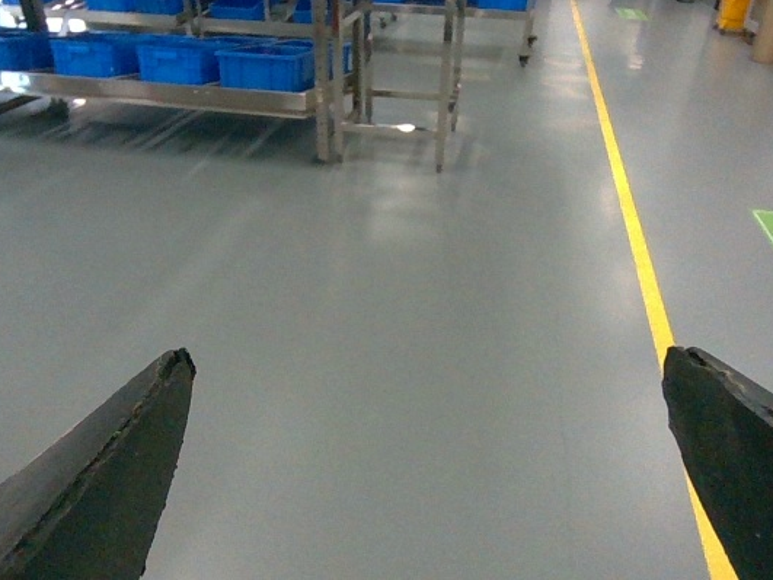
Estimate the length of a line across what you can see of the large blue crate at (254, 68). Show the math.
Physical size ≈ 39.3 cm
Endpoints: (220, 68), (313, 68)
Size in pixels = 313 - 220 = 93 px
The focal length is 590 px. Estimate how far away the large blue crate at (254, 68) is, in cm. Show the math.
Depth = focal length · physical size / size in pixels = 590 · 39.3 / 93 = 249.3 cm
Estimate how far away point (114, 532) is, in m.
0.07
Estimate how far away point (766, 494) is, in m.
0.08
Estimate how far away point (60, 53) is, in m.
2.67
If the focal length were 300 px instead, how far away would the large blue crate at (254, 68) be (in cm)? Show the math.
Depth = focal length · physical size / size in pixels = 300 · 39.3 / 93 = 126.8 cm
